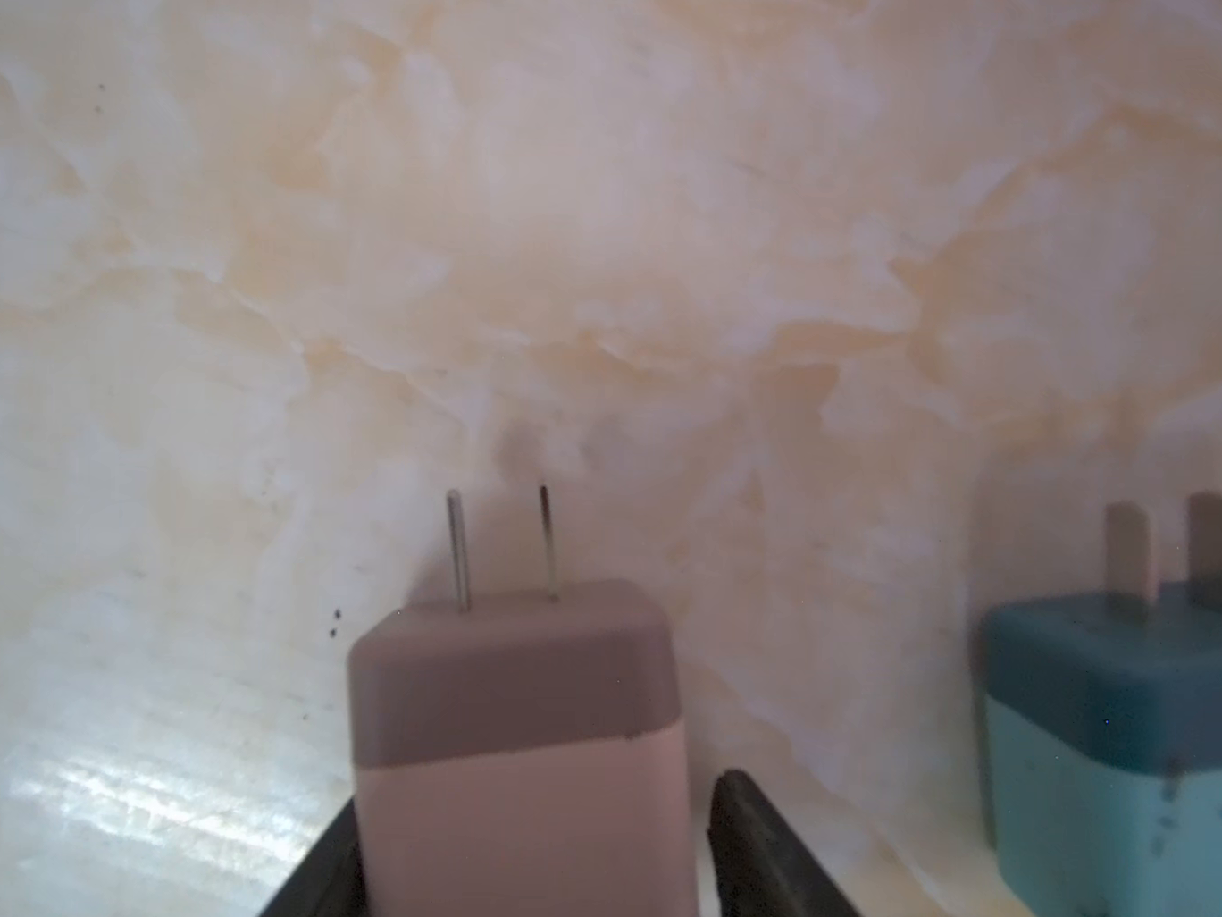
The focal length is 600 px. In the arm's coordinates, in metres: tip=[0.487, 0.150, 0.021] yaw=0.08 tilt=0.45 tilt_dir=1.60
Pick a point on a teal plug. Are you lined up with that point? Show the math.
Teal plug: pixel (1194, 793)
Spot straight below the gripper: (544, 807)
Gap right in the image ≈ 0.081 m
Gap up in the image ≈ 0.013 m
Image right, in the arm's axes = (cos(yaw), sin(yaw)) = (cos(0.08), sin(0.08)) = (0.997, 0.080)
Image up, in the arm's axes = (-sin(yaw), cos(yaw)) = (-0.080, 0.997)
Move = gap right * image right + gap up * image up = 0.081 * (0.997, 0.080) + 0.013 * (-0.080, 0.997) = (0.080, 0.019) m
New position = tip + move = (0.487, 0.150) + (0.080, 0.019) = (0.567, 0.169) m
Distance to move = sqrt(0.080^2 + 0.019^2) = 0.082 m
Lined up (within 0.02 m)? 0.082 >= 0.02, so no
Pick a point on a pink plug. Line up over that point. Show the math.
Pink plug: pixel (524, 793)
Spot straight below the gripper: (544, 807)
Gap right in the image ≈ -0.003 m
Gap up in the image ≈ 0.015 m
Image right, in the arm's axes = (cos(yaw), sin(yaw)) = (cos(0.08), sin(0.08)) = (0.997, 0.080)
Image up, in the arm's axes = (-sin(yaw), cos(yaw)) = (-0.080, 0.997)
Move = gap right * image right + gap up * image up = -0.003 * (0.997, 0.080) + 0.015 * (-0.080, 0.997) = (-0.004, 0.015) m
New position = tip + move = (0.487, 0.150) + (-0.004, 0.015) = (0.483, 0.165) m
Distance to move = sqrt((-0.004)^2 + 0.015^2) = 0.016 m
Already lined up (within 0.02 m)? 0.016 < 0.02, so yes
